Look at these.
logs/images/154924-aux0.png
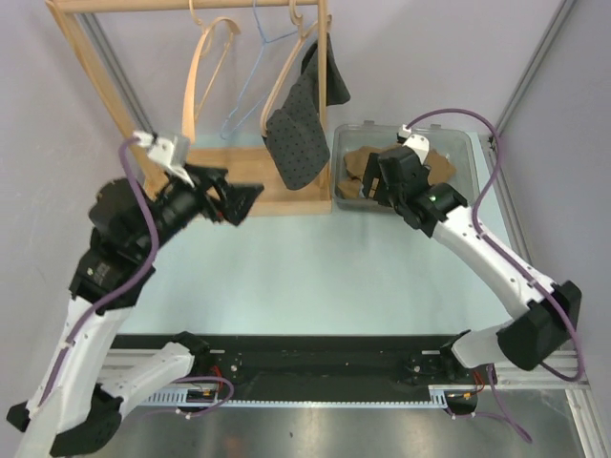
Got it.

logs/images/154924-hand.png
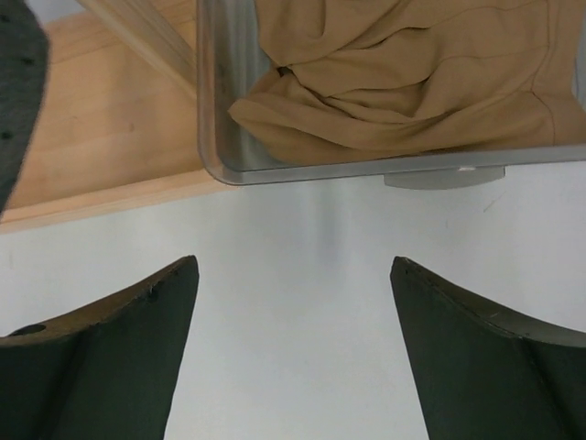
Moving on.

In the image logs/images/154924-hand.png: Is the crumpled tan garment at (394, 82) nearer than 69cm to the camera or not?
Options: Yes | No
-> Yes
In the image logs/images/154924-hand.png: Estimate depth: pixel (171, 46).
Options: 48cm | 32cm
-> 32cm
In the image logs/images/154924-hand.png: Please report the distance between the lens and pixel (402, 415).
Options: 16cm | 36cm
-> 36cm
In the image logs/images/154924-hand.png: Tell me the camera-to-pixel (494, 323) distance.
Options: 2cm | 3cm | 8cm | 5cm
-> 8cm
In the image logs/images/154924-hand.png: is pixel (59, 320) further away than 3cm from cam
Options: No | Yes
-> Yes
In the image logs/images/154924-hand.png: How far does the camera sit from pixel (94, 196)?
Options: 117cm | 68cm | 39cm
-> 39cm
